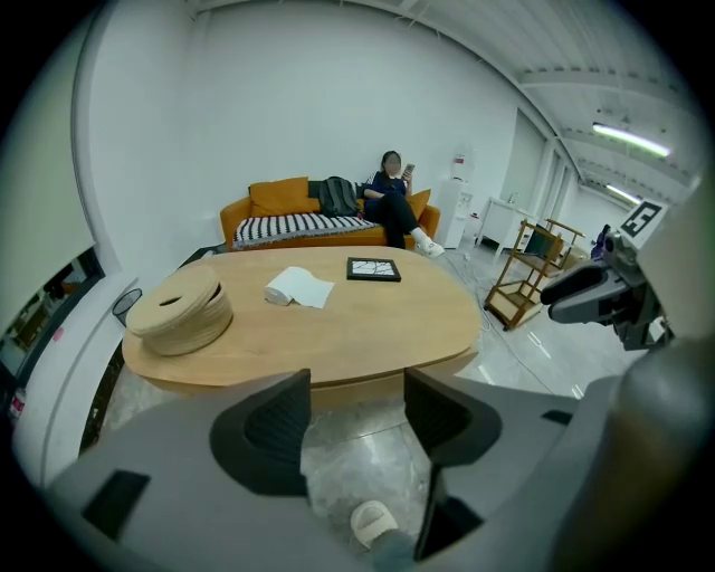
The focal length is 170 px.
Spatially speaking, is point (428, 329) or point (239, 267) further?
point (239, 267)

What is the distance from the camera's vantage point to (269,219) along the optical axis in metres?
1.154

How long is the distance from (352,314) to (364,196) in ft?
4.772

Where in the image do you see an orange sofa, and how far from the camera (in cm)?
(280,207), 125.4 cm

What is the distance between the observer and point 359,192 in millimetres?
1504

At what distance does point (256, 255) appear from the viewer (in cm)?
53.2

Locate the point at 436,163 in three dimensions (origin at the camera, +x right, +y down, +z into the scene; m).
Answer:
(0.888, -1.393, 1.551)

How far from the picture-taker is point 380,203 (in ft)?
3.865

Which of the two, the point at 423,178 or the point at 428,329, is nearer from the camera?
the point at 428,329

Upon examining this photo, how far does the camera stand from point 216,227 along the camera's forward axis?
51.89 inches

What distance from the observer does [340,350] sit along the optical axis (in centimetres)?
27.9

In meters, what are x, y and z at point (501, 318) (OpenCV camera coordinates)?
(1.032, 0.235, 0.985)

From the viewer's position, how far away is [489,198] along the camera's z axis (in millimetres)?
1950

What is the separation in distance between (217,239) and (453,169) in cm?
270.9

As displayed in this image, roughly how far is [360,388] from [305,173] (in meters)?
1.708

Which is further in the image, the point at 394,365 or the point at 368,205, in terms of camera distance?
the point at 368,205

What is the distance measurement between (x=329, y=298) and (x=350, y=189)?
1.403 metres

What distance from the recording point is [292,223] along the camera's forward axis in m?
1.115
